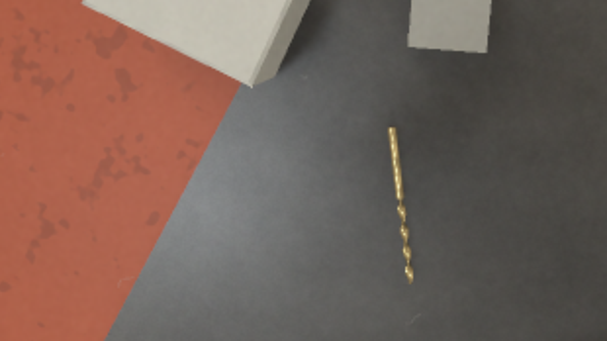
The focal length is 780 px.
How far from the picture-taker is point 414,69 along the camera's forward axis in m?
0.270

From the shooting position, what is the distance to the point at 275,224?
0.287 m

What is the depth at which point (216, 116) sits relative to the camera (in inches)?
11.13

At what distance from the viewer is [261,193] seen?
11.22 inches

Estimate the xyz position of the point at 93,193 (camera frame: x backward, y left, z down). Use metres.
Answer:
(-0.294, 0.074, 0.008)

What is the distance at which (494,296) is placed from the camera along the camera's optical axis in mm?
282

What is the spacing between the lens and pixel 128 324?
30.1 centimetres

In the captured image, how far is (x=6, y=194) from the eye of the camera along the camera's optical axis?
0.298m

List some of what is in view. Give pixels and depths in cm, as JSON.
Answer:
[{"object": "block", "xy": [451, 8], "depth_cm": 24.0}]

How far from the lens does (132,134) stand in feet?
0.944
